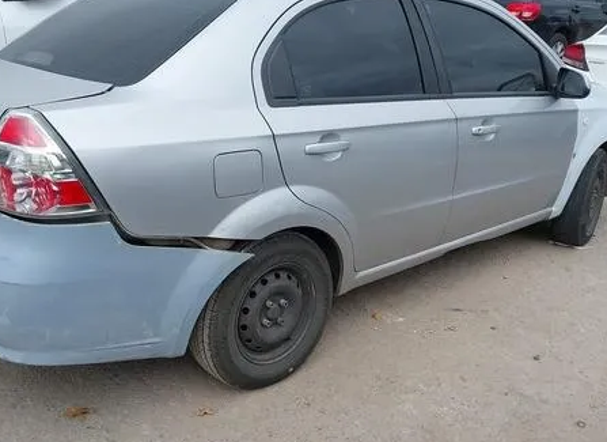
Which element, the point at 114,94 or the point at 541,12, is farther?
the point at 541,12

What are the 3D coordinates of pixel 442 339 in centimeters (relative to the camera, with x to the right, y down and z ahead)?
(67, 57, 377)

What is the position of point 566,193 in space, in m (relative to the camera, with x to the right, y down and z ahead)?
(1.64, -0.17, 4.82)

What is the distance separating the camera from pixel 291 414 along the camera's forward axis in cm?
310

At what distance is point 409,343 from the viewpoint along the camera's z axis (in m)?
3.72

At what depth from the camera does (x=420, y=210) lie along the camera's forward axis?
3686mm

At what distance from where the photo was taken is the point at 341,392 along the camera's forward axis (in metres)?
3.26

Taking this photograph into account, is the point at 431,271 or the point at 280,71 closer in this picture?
the point at 280,71

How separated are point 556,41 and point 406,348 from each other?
10.7 m

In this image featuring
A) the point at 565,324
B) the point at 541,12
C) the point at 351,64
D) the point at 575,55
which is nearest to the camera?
the point at 351,64

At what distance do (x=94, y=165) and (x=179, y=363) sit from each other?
1222 mm

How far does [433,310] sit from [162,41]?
2017 millimetres

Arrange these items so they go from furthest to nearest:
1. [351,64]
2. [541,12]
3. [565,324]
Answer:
[541,12]
[565,324]
[351,64]

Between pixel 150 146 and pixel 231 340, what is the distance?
2.88 feet

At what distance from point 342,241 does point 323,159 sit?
409mm

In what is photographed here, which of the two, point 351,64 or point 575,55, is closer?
point 351,64

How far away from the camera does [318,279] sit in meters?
3.33

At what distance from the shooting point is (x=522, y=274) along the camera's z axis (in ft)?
15.2

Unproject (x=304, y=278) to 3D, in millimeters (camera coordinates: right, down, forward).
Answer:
(6, 242, 3285)

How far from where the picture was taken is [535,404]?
325 centimetres

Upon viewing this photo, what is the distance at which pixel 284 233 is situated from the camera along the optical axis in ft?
10.2

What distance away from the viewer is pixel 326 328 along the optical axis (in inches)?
150

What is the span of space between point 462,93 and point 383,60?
0.55m
